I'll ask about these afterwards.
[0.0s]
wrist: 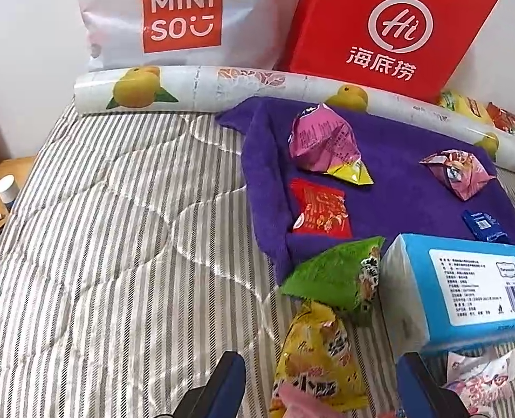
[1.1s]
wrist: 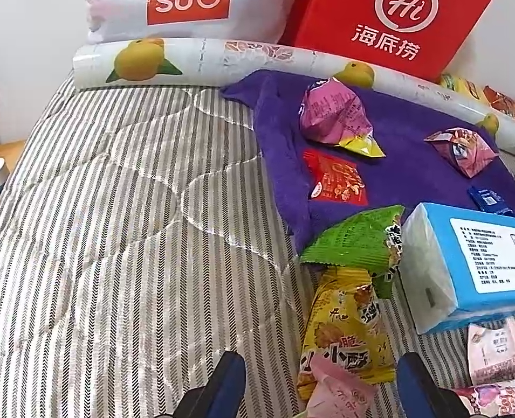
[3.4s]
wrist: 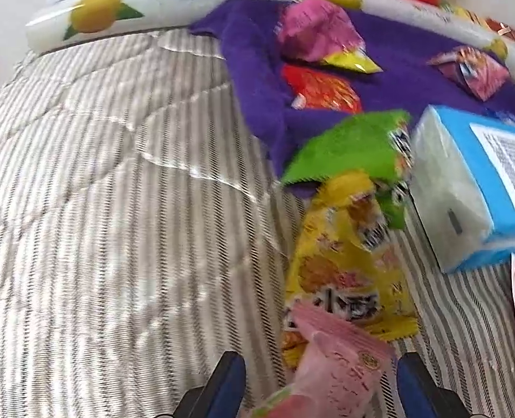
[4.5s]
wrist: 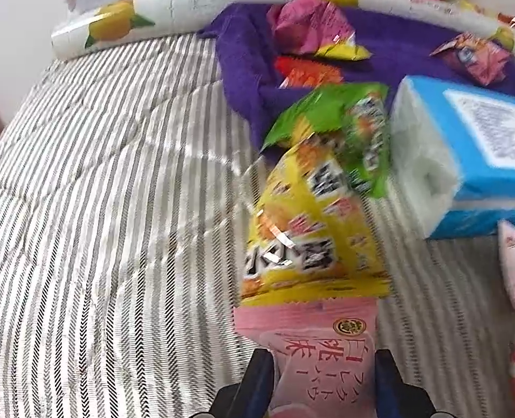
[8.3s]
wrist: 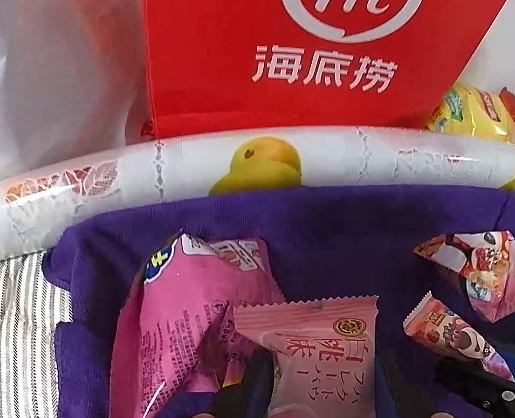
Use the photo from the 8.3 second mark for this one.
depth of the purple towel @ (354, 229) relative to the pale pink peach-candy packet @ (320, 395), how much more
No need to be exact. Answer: Around 13 centimetres
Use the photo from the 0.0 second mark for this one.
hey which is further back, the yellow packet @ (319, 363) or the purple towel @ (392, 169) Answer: The purple towel
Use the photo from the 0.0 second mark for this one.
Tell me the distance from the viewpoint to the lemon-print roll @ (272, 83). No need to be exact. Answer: Around 36 centimetres
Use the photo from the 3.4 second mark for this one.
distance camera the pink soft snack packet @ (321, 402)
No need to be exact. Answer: Around 10 centimetres
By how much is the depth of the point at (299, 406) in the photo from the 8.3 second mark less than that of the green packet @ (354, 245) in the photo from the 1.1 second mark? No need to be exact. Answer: 11 centimetres
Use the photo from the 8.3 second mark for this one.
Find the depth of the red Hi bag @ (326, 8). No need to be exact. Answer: Around 16 centimetres
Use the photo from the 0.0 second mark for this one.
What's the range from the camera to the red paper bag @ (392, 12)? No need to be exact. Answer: Around 34 centimetres
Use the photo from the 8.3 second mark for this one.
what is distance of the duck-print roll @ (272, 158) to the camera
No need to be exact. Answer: Around 19 centimetres
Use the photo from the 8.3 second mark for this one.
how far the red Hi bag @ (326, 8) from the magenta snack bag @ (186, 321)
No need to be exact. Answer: Around 18 centimetres
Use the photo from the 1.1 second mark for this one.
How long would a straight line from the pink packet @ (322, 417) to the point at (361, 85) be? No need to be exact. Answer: Around 36 centimetres
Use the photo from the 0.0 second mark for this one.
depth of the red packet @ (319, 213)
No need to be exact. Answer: Around 27 centimetres
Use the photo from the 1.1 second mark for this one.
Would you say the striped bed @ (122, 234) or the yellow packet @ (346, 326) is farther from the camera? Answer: The striped bed
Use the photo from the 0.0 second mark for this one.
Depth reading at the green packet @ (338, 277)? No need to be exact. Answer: Around 21 centimetres
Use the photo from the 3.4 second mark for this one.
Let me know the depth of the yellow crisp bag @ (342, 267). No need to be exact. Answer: Around 13 centimetres
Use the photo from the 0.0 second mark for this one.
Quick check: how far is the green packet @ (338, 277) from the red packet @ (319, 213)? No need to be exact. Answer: Around 8 centimetres
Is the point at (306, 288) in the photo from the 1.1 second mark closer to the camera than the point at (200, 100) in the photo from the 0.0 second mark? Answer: Yes
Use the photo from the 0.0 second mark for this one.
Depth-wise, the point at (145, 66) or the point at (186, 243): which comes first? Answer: The point at (186, 243)
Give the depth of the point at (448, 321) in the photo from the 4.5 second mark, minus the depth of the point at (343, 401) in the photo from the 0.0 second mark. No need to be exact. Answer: -5 centimetres
